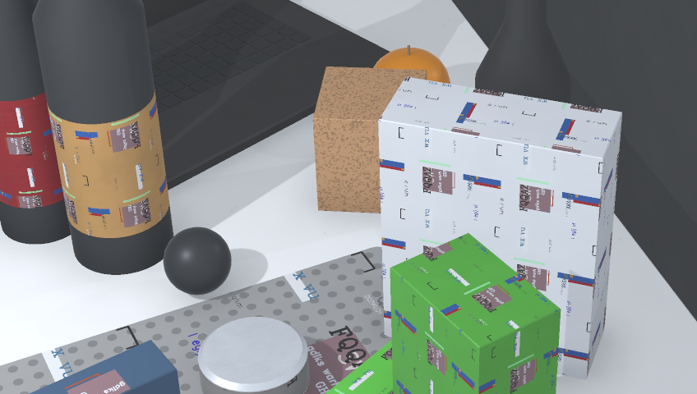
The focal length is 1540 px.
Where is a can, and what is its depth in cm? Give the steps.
Pixel: (254, 359)
Opposite edges: (198, 355), (307, 355)
Size in pixels = 307 - 198 = 109 px
Real size ≈ 8.4 cm
Depth = focal length · real size / size in pixels = 1540 · 8.4 / 109 = 118.7 cm
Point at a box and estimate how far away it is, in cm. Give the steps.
Pixel: (505, 194)
Opposite edges: (381, 209), (610, 247)
Size in pixels = √((610 - 381)² + (247 - 209)²) = 232 px
Real size ≈ 17.6 cm
Depth = focal length · real size / size in pixels = 1540 · 17.6 / 232 = 116.8 cm
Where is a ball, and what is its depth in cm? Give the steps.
Pixel: (197, 260)
Opposite edges: (163, 261), (231, 261)
Size in pixels = 231 - 163 = 68 px
Real size ≈ 5.6 cm
Depth = focal length · real size / size in pixels = 1540 · 5.6 / 68 = 126.8 cm
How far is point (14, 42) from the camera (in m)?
1.250
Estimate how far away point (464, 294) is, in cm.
103.6
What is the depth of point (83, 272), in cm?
132.8
